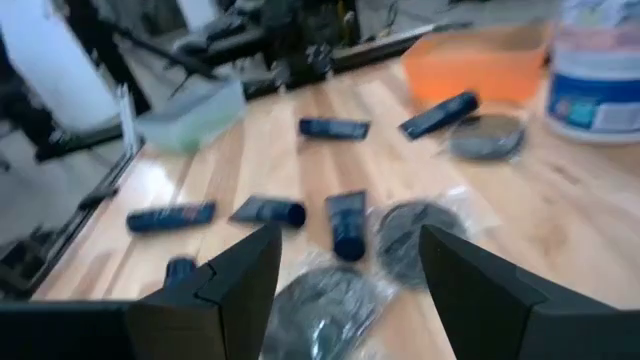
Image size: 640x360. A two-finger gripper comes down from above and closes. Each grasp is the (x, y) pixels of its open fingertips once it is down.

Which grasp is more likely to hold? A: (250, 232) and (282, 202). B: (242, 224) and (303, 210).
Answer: A

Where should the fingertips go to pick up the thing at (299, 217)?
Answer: [[249, 239], [292, 198]]

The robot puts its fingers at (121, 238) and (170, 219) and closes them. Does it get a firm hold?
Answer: No

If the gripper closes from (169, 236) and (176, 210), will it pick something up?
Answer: Yes

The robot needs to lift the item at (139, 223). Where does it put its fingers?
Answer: [[158, 244], [189, 200]]

